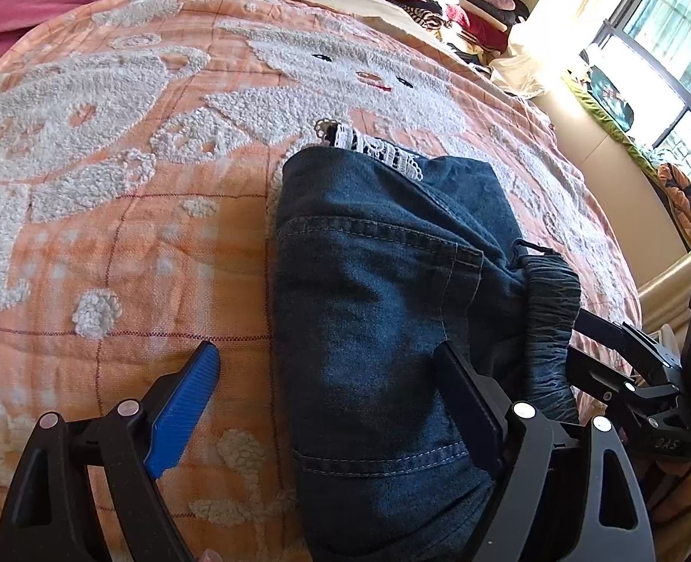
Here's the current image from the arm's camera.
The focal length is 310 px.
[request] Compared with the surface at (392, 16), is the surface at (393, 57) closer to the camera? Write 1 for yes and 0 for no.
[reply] 1
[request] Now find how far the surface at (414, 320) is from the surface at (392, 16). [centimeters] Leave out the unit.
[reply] 112.8
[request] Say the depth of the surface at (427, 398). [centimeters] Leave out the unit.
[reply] 10.5
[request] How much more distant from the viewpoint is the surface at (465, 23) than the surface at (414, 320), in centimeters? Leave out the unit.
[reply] 108.6
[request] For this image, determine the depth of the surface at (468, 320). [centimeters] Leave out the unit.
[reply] 13.0
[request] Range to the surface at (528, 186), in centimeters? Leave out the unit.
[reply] 31.6
